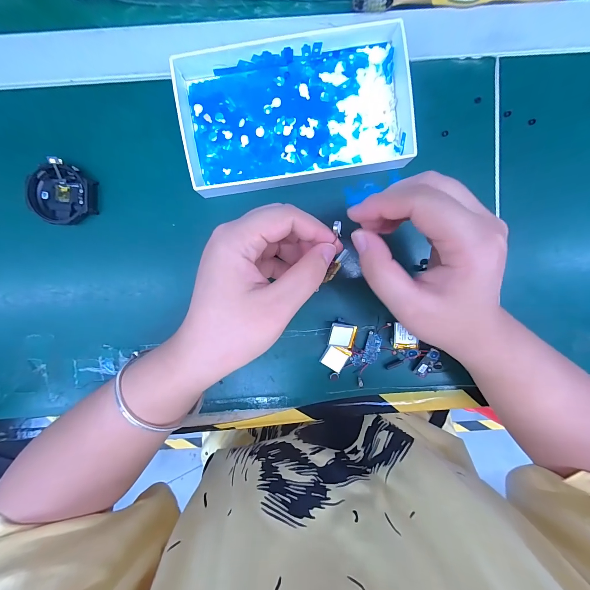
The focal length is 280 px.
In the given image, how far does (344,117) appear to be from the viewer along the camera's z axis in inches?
9.17

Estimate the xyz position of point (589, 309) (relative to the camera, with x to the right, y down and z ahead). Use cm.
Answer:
(27.4, 1.3, 26.4)

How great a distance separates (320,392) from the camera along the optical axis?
26.0 cm

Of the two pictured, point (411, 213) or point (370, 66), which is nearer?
point (411, 213)

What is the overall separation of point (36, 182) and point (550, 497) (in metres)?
0.482

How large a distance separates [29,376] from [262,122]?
0.303 m

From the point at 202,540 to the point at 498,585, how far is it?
0.593 ft

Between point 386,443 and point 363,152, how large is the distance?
24.8 centimetres

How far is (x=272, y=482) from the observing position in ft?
0.719

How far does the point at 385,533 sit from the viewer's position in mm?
190

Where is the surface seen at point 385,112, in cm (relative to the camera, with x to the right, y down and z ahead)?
(7.4, -15.0, 23.3)

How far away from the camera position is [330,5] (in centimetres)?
24.1

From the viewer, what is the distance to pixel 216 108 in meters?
0.236

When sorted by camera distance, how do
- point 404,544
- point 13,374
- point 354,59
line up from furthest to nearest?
point 13,374, point 354,59, point 404,544

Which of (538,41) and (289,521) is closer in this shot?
(289,521)

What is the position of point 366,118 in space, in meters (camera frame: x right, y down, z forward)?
(0.059, -0.145, 0.234)

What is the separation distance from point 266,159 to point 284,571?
0.292m

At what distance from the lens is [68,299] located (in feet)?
0.823

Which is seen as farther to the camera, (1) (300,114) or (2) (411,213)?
(1) (300,114)

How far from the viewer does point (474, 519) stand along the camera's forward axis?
0.611ft

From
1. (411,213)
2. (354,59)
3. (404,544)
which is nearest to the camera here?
(411,213)

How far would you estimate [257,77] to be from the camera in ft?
0.762

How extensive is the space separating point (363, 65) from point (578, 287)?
28.2cm
